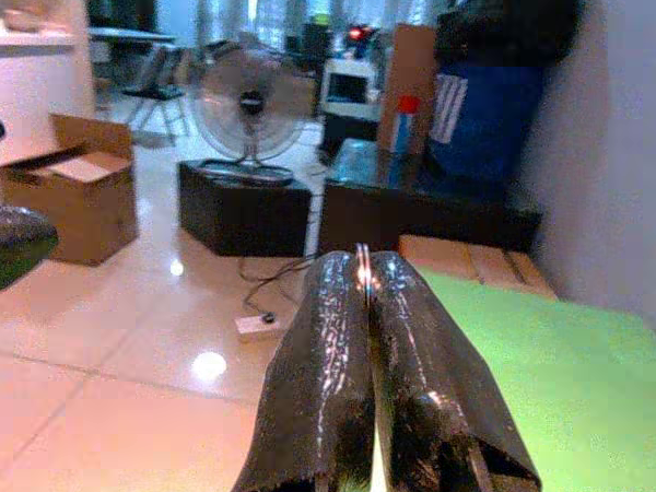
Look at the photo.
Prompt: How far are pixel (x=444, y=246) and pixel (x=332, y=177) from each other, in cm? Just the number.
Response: 30.0

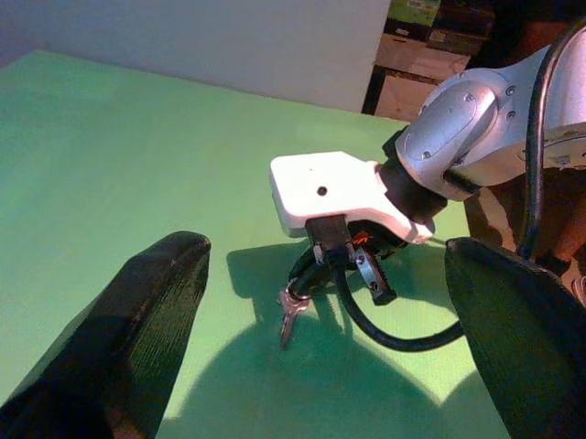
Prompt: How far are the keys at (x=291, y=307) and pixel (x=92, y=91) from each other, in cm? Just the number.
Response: 37.2

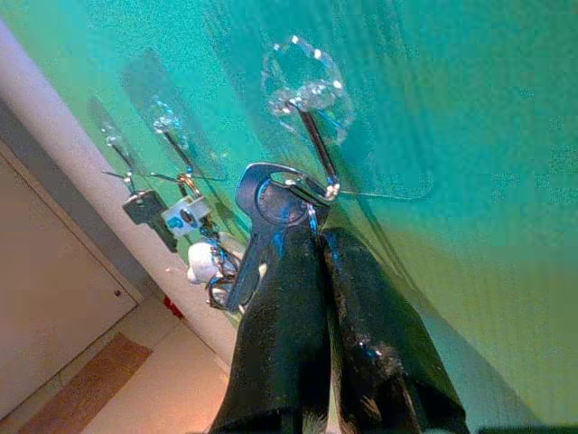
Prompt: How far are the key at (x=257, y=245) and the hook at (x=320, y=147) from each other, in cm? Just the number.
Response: 3.8

